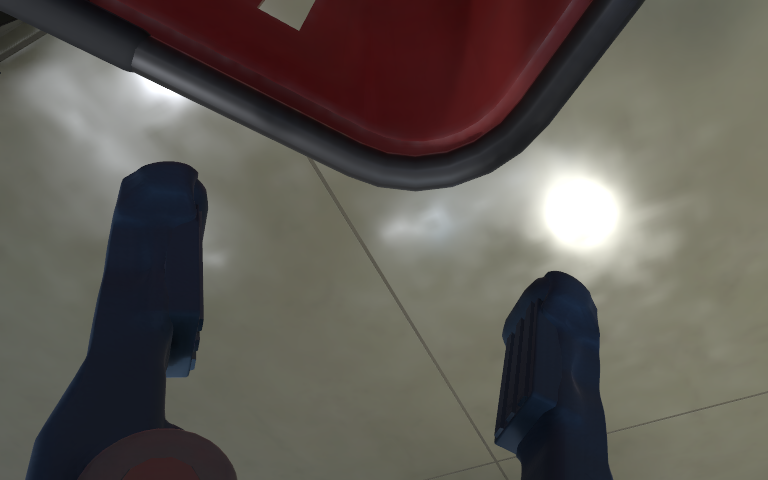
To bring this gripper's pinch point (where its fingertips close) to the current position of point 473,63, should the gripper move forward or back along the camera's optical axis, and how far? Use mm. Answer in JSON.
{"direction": "forward", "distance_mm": 44}

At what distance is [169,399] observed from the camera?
574 mm

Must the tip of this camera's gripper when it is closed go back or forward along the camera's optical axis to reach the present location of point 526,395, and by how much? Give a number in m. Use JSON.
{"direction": "back", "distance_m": 0.029}

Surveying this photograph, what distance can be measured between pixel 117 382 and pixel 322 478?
2.137 ft

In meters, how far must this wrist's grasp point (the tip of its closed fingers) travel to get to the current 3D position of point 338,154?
0.037

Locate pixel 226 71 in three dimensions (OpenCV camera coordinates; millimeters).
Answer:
(-42, -45, 141)

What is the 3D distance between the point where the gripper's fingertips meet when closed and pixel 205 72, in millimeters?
63

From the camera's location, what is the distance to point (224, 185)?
1.388ft

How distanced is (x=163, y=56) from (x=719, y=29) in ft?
1.203

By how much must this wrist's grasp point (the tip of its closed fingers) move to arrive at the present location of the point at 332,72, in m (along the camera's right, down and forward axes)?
(-0.012, -0.055, 0.039)

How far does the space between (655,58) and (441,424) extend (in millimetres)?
422

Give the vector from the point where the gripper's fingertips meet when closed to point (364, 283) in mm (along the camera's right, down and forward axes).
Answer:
(-14, 36, 356)

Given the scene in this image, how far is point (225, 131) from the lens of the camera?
0.397 metres

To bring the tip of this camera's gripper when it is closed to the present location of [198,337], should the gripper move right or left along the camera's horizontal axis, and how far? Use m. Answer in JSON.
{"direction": "left", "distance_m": 0.027}

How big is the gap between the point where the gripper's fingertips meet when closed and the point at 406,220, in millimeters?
319

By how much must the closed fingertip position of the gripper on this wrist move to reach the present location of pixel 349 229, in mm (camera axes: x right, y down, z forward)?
(-25, -13, 323)

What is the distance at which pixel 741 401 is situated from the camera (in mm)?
567

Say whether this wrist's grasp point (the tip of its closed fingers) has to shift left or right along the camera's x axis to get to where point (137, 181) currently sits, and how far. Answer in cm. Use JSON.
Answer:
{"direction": "left", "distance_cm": 4.3}

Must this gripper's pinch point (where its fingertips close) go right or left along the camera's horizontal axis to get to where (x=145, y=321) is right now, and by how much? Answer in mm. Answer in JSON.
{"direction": "left", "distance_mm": 32}

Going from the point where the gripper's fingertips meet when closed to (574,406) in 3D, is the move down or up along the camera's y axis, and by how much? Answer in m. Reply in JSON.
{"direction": "down", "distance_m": 0.026}
